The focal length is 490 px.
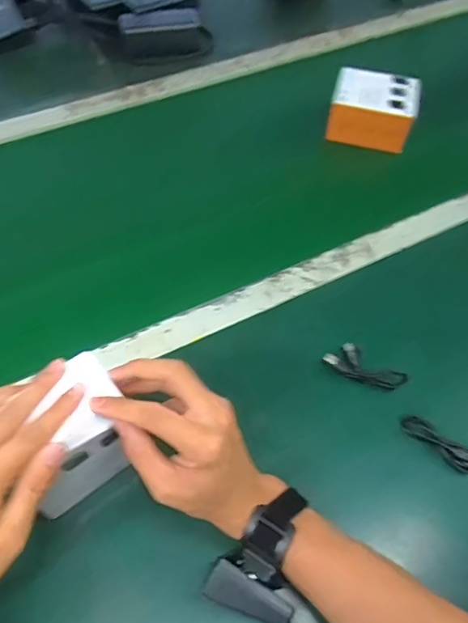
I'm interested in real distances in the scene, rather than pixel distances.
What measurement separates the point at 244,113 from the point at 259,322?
0.674 m

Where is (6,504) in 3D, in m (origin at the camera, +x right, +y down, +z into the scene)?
(-0.149, 0.127, 0.320)

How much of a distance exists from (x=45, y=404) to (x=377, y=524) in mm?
340

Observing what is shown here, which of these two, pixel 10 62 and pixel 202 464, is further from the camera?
pixel 10 62

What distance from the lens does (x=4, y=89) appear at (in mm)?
817

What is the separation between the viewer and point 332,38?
891mm

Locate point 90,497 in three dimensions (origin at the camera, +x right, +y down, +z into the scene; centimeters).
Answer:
(-12.9, 16.8, 43.7)

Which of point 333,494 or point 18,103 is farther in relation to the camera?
point 18,103

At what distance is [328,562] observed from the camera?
14.27 inches

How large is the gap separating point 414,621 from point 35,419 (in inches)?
11.82

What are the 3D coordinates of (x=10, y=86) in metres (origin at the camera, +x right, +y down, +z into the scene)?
(-0.377, -0.380, 0.820)

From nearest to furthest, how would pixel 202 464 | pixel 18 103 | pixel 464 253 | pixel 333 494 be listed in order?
pixel 202 464
pixel 333 494
pixel 464 253
pixel 18 103

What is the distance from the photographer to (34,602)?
1.296ft

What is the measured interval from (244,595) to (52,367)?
0.230 m

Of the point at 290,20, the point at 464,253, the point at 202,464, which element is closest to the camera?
the point at 202,464

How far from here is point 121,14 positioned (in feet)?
2.695

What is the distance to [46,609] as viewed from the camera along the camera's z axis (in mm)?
394

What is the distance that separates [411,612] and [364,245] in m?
0.393

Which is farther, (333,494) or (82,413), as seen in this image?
(333,494)

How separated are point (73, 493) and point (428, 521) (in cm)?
33.1

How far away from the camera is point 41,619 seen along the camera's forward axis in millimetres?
390

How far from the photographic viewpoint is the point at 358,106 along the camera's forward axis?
27.56 inches

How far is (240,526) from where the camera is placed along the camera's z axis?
0.380m
